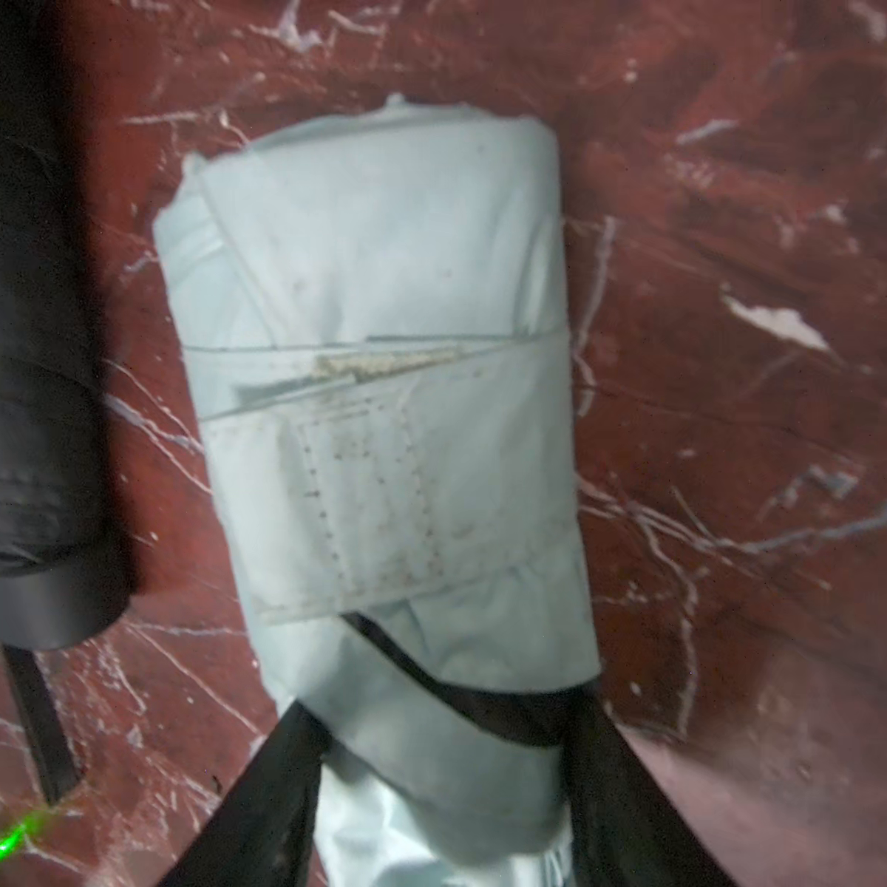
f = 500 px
(1) How much should the claw move across and up or down to aim at the bare mint umbrella at (381, 385) in cm? Round it. Answer in JSON. Use signs: + is right and down.
Solution: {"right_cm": -1, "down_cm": -6}
(2) How far in the gripper's pointing direction does the bare mint umbrella at (381, 385) lie beyond the fingertips in cm? Round it. Answer in JSON.
Solution: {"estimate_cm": 1}
